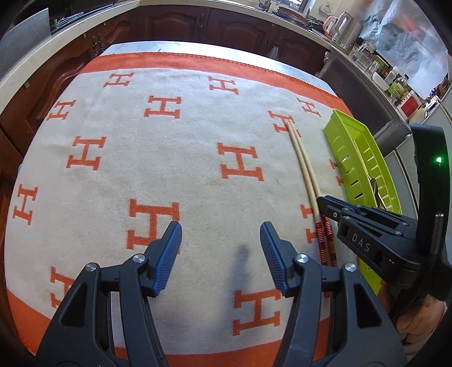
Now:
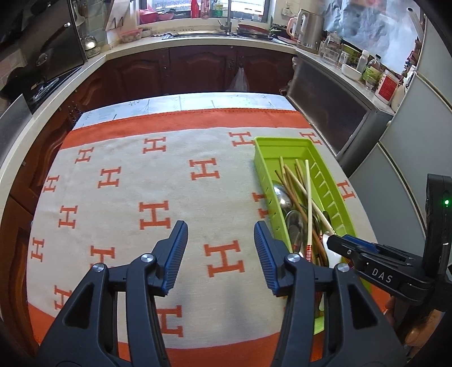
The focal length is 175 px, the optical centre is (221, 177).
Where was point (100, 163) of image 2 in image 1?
[146, 89]
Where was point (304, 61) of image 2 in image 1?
[337, 58]
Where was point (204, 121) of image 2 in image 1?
[271, 79]
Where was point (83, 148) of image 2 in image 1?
[117, 73]
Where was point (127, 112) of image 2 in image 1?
[176, 49]
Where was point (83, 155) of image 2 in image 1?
[117, 79]
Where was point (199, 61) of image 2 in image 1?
[238, 29]
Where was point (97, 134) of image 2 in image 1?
[138, 61]
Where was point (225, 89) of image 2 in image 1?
hidden
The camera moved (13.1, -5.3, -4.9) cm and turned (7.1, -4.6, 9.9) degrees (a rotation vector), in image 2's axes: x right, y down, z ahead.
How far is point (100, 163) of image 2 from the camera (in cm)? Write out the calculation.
In image 1: (146, 89)
Lens distortion: too large to triangulate
Depth ≈ 28.1 cm
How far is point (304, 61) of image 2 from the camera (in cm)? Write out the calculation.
In image 1: (337, 58)
Lens distortion: too large to triangulate
Depth ≈ 72.9 cm
